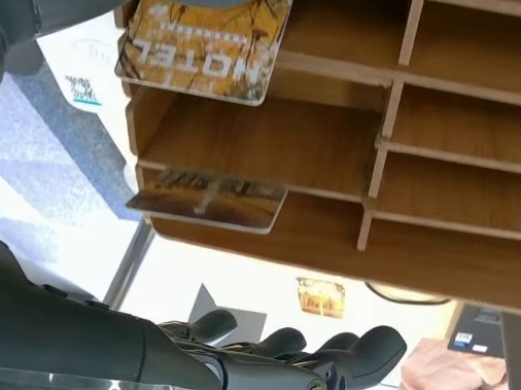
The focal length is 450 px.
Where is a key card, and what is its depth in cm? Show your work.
Position in the image: (201, 37)
Edge pixels: (131, 15), (280, 44)
Span in the image = sqrt((280 - 131)^2 + (44 - 15)^2) = 152 px
Real span: about 5.3 cm
Depth = focal length * real span / span in the image = 450 * 5.3 / 152 = 15.7 cm
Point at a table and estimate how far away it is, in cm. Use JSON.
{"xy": [257, 273], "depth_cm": 53.1}
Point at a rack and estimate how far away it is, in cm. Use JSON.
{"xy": [505, 184], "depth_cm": 18.2}
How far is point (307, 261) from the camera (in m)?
0.193
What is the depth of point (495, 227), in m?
0.170
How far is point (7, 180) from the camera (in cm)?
203.2
